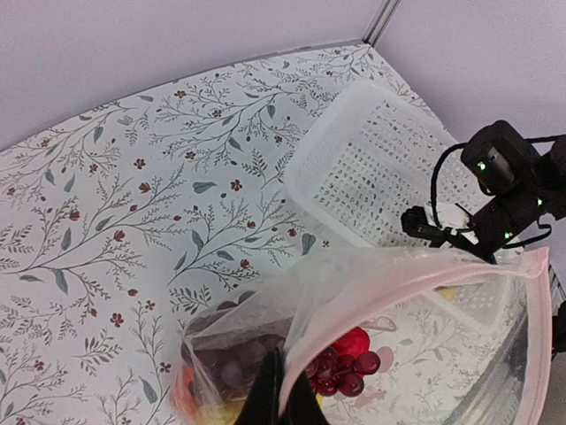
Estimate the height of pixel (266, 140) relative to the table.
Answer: 0 mm
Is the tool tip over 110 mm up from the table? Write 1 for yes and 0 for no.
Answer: 1
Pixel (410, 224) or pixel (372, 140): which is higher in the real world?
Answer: Pixel (410, 224)
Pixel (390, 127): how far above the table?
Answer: 61 mm
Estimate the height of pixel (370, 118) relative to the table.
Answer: 53 mm
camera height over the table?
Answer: 365 mm
